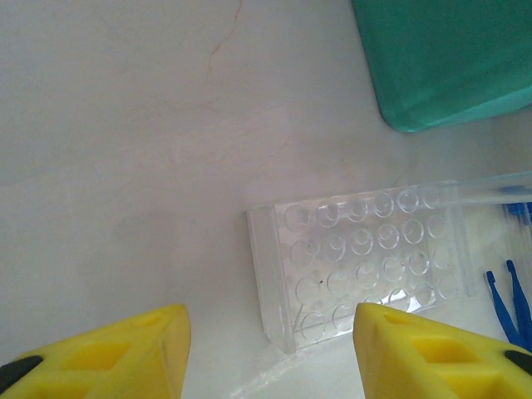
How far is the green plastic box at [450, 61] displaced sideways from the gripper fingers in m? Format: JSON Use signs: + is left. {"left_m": -0.100}
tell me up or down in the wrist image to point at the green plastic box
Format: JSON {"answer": "up"}
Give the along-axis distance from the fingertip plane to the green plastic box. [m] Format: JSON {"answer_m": 0.128}
